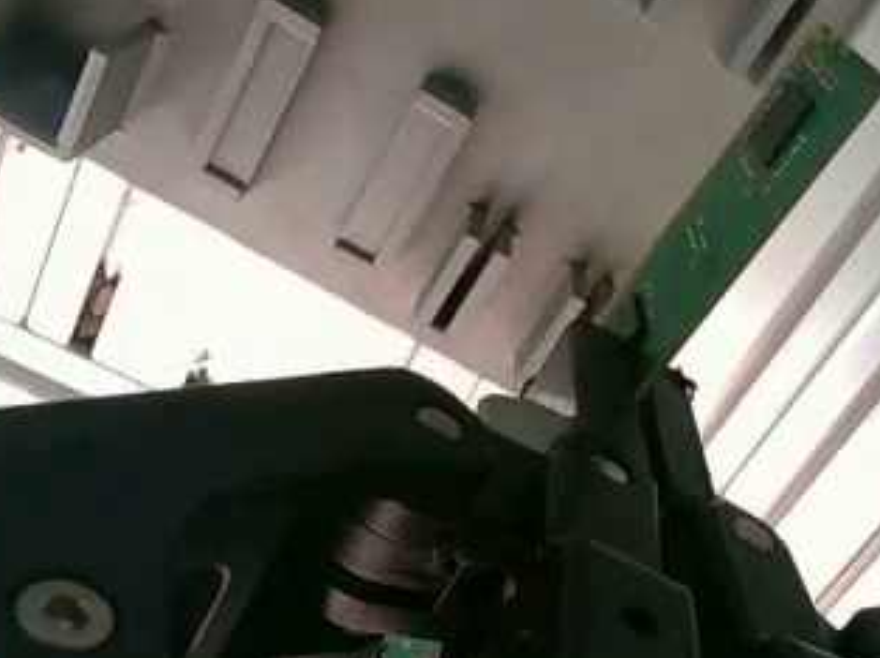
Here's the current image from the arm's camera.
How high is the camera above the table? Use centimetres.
33.5 cm
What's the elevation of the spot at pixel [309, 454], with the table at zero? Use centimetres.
24.8 cm
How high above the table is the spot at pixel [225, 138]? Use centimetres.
1.7 cm
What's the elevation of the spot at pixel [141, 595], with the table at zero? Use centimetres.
27.3 cm
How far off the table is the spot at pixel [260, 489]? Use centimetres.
25.5 cm
